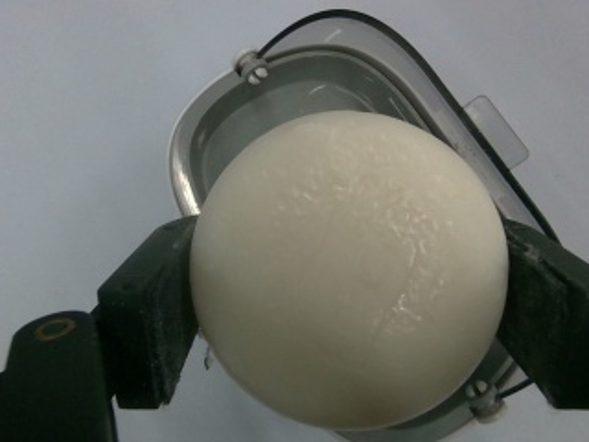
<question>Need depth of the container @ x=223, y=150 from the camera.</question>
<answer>Roughly 13.4 centimetres</answer>
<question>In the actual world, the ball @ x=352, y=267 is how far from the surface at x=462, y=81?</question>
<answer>Roughly 13.1 centimetres</answer>
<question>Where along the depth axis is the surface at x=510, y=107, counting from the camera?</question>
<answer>Roughly 16.4 centimetres</answer>
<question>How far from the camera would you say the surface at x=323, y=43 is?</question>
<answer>Roughly 13.3 centimetres</answer>
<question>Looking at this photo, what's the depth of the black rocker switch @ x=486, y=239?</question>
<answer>The camera can't see the black rocker switch from here.</answer>
